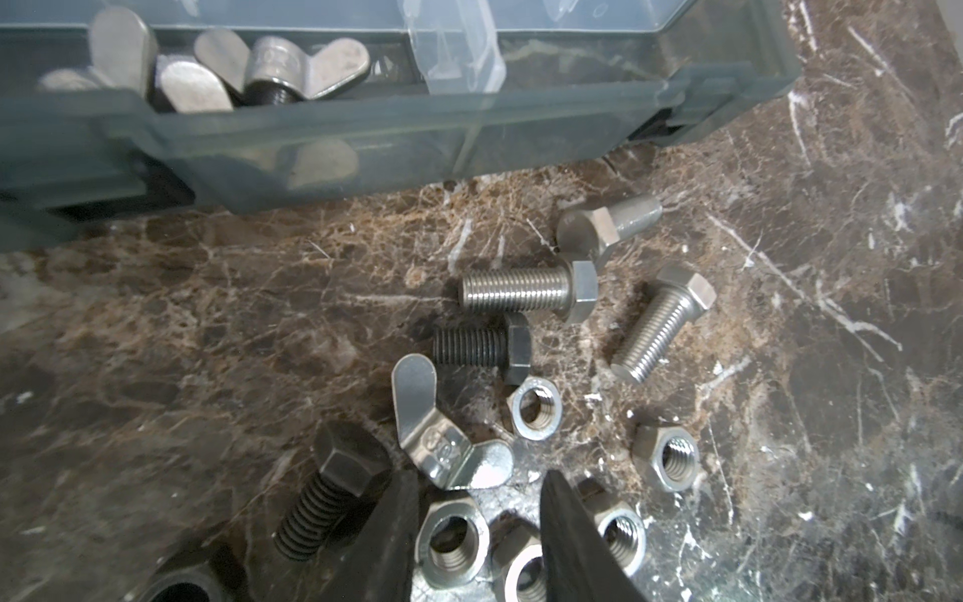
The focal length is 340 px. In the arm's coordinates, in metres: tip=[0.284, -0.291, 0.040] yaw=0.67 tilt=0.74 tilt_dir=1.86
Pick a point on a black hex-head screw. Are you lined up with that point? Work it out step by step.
Black hex-head screw: at (334, 495)
Going straight down, the gripper lands at: (460, 474)
Offset right in the picture ≈ -0.038 m
Offset up in the picture ≈ -0.002 m
Picture right, in the arm's axes = (cos(yaw), sin(yaw)) = (cos(0.67), sin(0.67)) = (0.784, 0.621)
Picture up, in the arm's axes = (-sin(yaw), cos(yaw)) = (-0.621, 0.784)
Move = offset right × picture right + offset up × picture up = -0.038 × (0.784, 0.621) + (-0.002) × (-0.621, 0.784) = (-0.029, -0.025) m
Target = tip + move = (0.284, -0.291) + (-0.029, -0.025) = (0.255, -0.316) m
Length of the move = √((-0.029)² + (-0.025)²) = 0.038 m
Lined up (within 0.02 m)? 0.038 ≥ 0.02, so no
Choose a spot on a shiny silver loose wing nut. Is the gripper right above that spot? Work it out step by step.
Shiny silver loose wing nut: at (443, 427)
Going straight down, the gripper lands at: (460, 474)
Offset right in the picture ≈ -0.007 m
Offset up in the picture ≈ 0.014 m
Picture right, in the arm's axes = (cos(yaw), sin(yaw)) = (cos(0.67), sin(0.67)) = (0.784, 0.621)
Picture up, in the arm's axes = (-sin(yaw), cos(yaw)) = (-0.621, 0.784)
Move = offset right × picture right + offset up × picture up = -0.007 × (0.784, 0.621) + 0.014 × (-0.621, 0.784) = (-0.014, 0.007) m
Target = tip + move = (0.284, -0.291) + (-0.014, 0.007) = (0.270, -0.284) m
Length of the move = √((-0.014)² + 0.007²) = 0.016 m
Lined up (within 0.02 m)? 0.016 < 0.02, so yes
